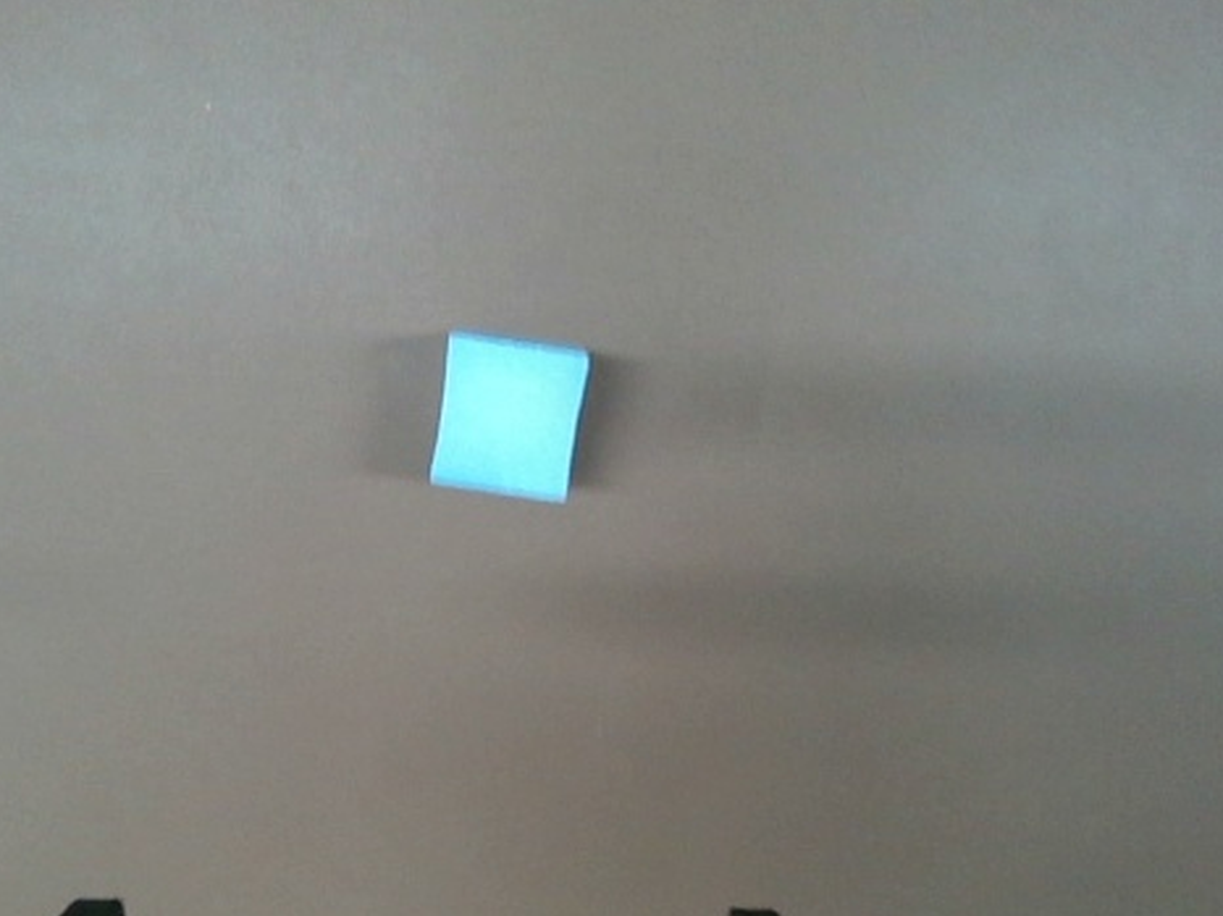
(1) Tell me how wide the blue block at pixel (510, 392) is. Give it in cm.
Solution: About 5.5 centimetres.
(2) Camera distance of the blue block at pixel (510, 392)? Give it in cm.
Solution: About 41.6 centimetres.
